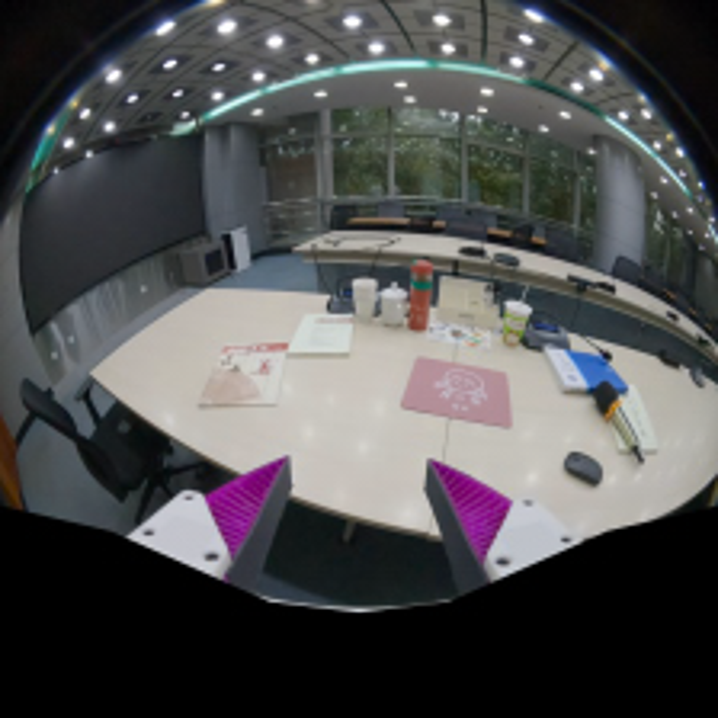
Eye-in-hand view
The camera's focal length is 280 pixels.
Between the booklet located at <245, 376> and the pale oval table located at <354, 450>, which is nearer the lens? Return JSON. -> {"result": "pale oval table"}
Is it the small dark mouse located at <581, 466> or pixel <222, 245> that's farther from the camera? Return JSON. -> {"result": "pixel <222, 245>"}
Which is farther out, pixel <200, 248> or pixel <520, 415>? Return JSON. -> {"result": "pixel <200, 248>"}
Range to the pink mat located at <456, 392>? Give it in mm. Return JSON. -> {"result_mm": 644}
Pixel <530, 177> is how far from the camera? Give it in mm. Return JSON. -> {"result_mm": 3793}
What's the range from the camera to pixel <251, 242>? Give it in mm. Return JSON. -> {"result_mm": 4916}
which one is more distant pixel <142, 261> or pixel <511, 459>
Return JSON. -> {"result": "pixel <142, 261>"}
